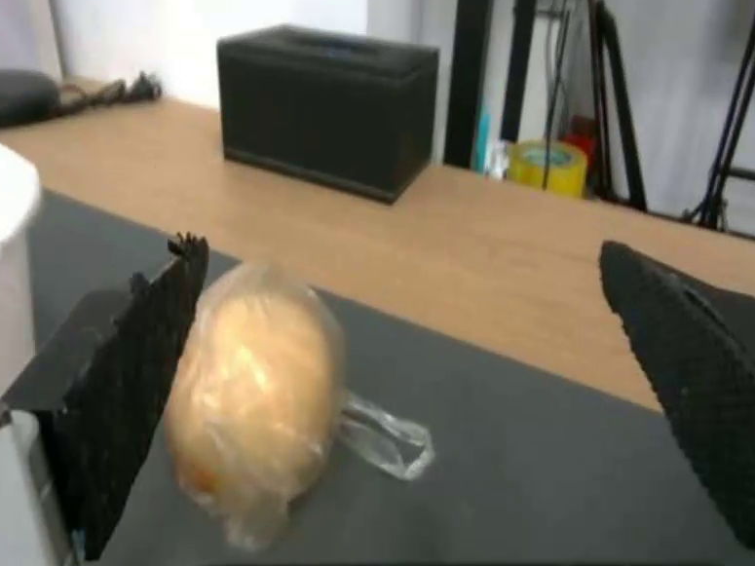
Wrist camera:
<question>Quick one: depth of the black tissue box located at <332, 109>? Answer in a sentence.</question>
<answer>The depth of the black tissue box located at <332, 109> is 44.4 centimeters.</answer>
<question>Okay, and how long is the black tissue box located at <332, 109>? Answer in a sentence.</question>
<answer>From one end to the other, the black tissue box located at <332, 109> is roughly 22.3 centimeters.</answer>
